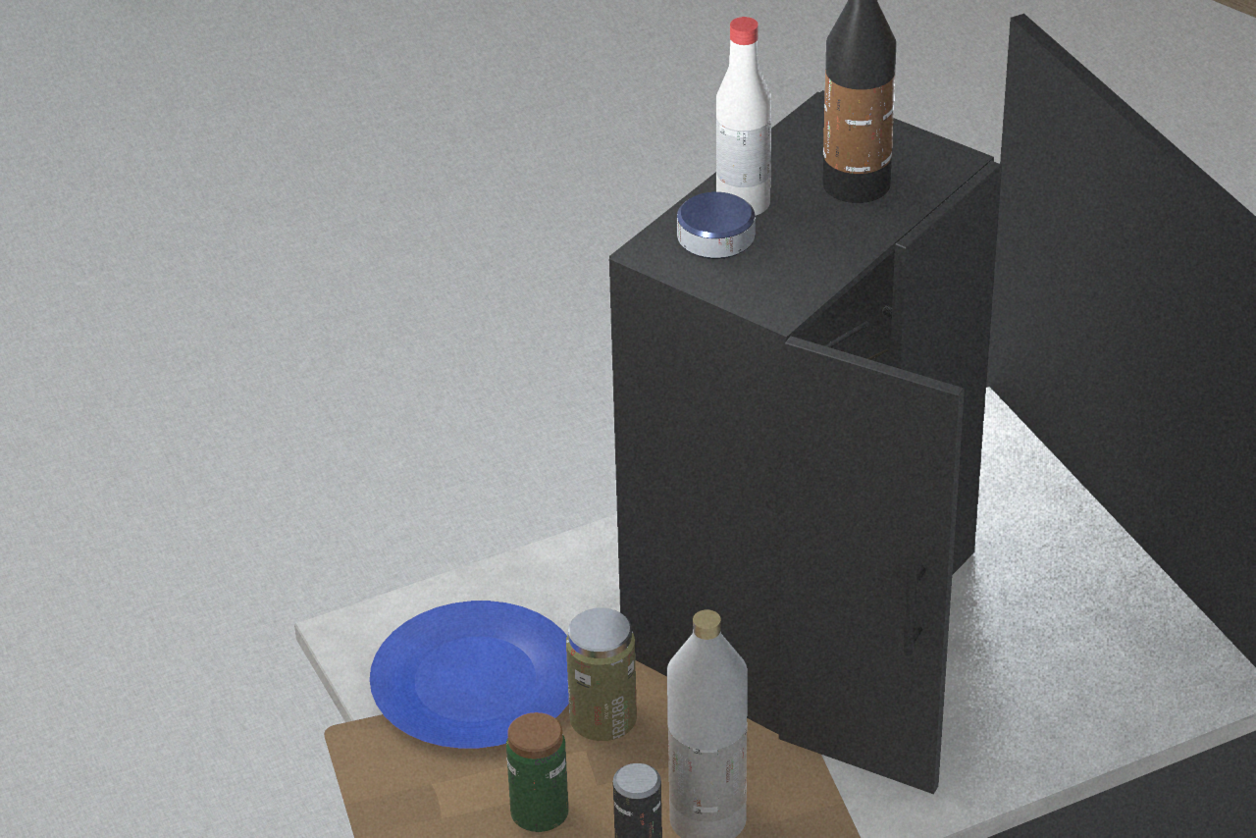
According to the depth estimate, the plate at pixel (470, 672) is 3.60 metres from the camera.
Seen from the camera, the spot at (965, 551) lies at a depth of 3.73 metres.
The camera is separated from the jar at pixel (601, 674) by 3.44 metres.
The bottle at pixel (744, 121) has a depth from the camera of 3.23 metres.
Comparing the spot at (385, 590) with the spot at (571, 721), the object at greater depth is the spot at (385, 590).
